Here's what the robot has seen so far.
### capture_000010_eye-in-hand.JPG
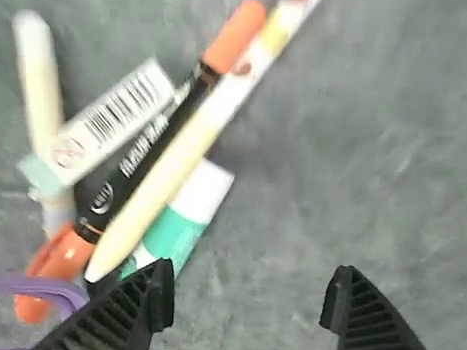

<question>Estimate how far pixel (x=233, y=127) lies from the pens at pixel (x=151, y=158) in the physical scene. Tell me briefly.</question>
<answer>approx 1.5 in</answer>
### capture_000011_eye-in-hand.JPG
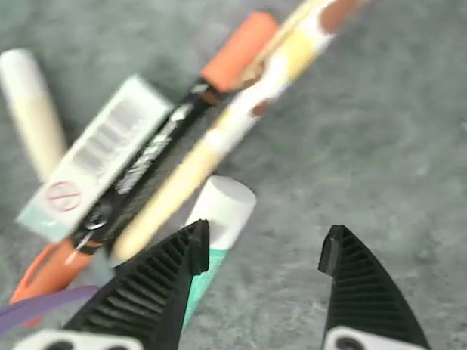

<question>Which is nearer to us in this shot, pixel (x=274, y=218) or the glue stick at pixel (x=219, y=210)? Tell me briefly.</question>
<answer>The glue stick at pixel (x=219, y=210).</answer>
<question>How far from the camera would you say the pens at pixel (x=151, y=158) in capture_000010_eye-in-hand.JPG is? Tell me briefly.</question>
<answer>6.2 in or so.</answer>
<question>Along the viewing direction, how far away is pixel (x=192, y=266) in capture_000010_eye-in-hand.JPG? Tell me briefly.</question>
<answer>It's about 7.1 in away.</answer>
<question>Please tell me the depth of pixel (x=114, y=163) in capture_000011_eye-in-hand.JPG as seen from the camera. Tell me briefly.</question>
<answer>The depth is 4.4 in.</answer>
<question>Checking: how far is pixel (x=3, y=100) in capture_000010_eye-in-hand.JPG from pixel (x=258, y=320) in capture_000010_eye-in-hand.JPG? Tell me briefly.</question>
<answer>~5.3 in</answer>
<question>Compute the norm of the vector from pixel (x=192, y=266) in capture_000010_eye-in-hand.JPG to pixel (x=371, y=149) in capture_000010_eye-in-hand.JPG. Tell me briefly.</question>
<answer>I'd say 3.3 in.</answer>
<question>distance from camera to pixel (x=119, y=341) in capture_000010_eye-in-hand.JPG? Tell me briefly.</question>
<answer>About 3.7 in.</answer>
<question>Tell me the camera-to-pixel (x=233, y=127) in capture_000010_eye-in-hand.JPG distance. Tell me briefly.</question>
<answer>It's 7.0 in away.</answer>
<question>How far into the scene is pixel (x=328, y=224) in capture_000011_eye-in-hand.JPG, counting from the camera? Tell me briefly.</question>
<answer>Close to 5.6 in.</answer>
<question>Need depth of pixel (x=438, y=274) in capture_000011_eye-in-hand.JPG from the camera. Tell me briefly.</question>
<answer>5.8 in or so.</answer>
